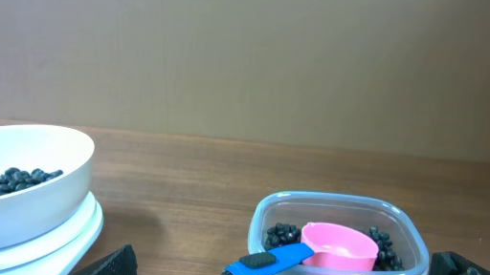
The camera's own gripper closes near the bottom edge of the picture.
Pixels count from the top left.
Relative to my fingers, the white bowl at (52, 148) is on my left.
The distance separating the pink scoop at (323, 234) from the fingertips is 24 cm.
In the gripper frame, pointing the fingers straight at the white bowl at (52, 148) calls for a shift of 28 cm left and 8 cm down.
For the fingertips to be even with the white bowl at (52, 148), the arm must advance 26 cm.
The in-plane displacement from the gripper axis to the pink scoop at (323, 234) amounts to 4 cm right and 14 cm down.
